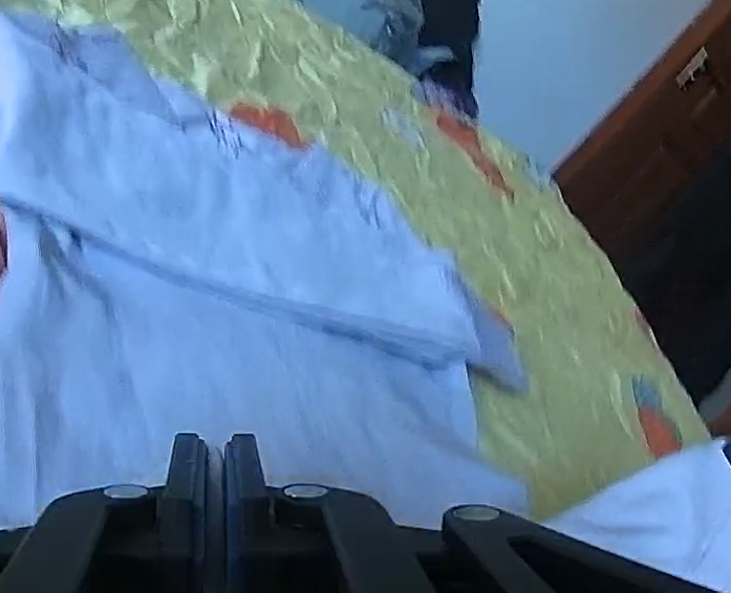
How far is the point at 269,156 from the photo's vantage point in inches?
20.93

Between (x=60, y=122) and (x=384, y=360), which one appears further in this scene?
(x=384, y=360)

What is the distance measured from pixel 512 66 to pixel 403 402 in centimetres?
206.5

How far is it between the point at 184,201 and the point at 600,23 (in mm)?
2124

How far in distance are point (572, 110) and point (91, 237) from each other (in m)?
2.229

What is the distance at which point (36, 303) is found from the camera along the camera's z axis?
11.12 inches

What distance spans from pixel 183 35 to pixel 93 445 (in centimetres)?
41.9

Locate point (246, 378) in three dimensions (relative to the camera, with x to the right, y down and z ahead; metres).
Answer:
(-0.053, 0.037, 0.351)

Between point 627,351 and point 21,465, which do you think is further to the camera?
point 627,351

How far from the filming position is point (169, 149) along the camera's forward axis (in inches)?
17.01

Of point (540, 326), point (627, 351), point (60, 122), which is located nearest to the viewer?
point (60, 122)

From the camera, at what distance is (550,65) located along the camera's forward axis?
2.285 m

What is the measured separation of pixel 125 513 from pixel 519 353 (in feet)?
1.735

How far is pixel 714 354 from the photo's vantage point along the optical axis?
1.665 metres

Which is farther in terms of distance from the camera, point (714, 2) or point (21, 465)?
point (714, 2)

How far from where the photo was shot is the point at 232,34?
2.226 ft

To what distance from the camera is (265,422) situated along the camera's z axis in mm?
339

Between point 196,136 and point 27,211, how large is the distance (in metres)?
0.176

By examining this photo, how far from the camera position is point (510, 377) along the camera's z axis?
543 millimetres

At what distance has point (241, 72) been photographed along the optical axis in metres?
0.618

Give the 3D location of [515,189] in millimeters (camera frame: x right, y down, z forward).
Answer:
(185, -128, 941)

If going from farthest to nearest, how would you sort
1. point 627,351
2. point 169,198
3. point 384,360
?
point 627,351
point 384,360
point 169,198

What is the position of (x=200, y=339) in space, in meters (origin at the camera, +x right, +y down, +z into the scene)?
(-0.074, 0.020, 0.347)
